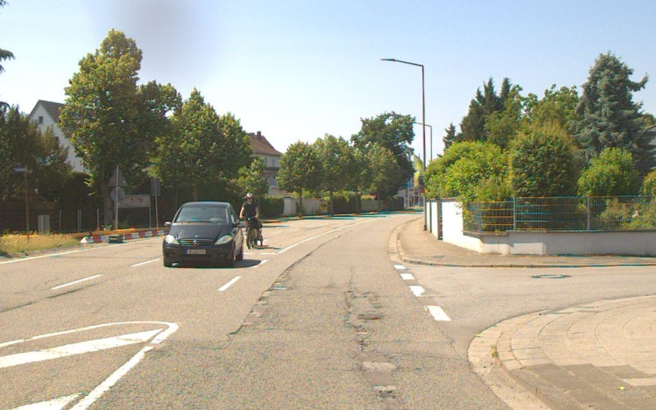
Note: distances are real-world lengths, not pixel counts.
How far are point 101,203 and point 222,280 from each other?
135 ft

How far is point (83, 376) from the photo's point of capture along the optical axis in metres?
7.97

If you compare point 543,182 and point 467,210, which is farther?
point 467,210

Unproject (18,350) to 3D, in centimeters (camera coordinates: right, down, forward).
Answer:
(-334, 150, 955)

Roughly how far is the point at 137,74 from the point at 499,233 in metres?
29.7

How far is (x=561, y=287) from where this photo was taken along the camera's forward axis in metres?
15.5

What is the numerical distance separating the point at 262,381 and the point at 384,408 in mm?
1307

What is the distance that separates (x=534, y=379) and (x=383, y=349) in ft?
7.19

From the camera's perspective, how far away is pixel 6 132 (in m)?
40.9

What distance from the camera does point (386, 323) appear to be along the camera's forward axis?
38.0 ft

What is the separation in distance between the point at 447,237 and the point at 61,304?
19952 mm

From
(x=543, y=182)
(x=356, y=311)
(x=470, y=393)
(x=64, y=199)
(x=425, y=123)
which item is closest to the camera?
(x=470, y=393)

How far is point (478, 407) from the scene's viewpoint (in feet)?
23.0

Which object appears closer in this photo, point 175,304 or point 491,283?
point 175,304

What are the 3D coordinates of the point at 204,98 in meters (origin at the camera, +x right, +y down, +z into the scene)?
(-8.90, -7.30, 63.77)

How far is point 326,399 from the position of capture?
7252mm

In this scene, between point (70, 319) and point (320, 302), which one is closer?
point (70, 319)

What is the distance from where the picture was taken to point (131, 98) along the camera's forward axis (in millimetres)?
49602

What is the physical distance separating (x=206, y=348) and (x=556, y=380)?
3867mm

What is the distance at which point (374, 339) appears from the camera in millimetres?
10260

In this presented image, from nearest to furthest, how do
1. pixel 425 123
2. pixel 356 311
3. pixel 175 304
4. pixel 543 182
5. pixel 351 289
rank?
pixel 356 311 < pixel 175 304 < pixel 351 289 < pixel 543 182 < pixel 425 123

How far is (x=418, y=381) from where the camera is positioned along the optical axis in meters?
8.03

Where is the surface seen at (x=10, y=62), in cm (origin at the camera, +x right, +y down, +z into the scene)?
(-1721, -736, 4792)
